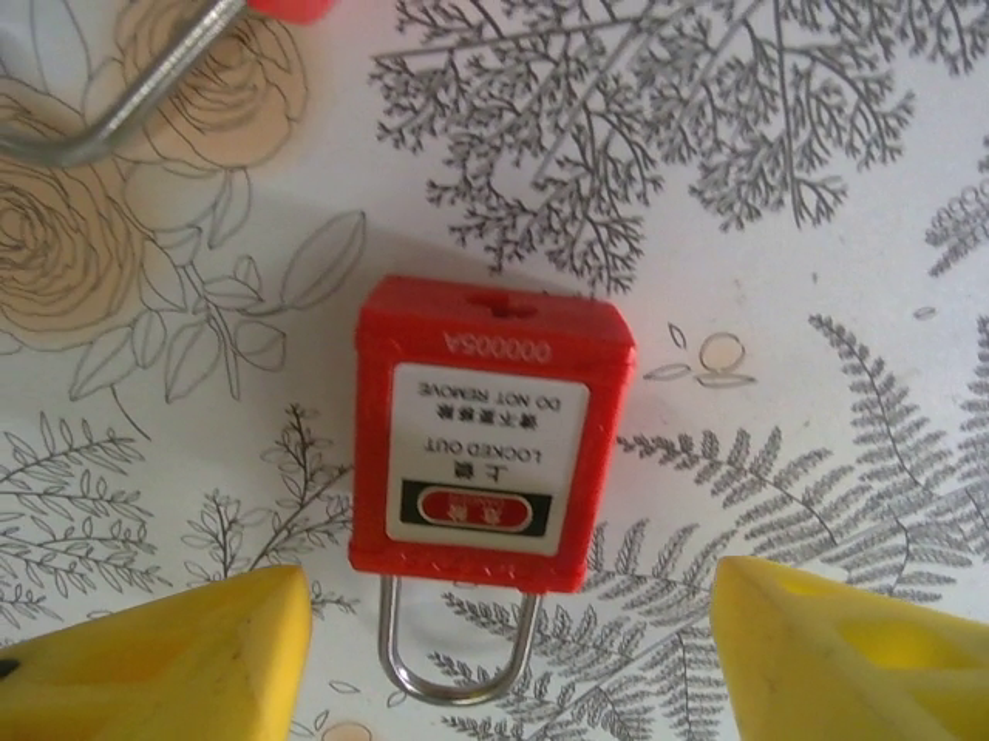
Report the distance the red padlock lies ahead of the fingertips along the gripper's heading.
5 mm
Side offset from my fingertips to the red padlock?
3 mm left
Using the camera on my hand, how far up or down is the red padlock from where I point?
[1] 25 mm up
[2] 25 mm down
1
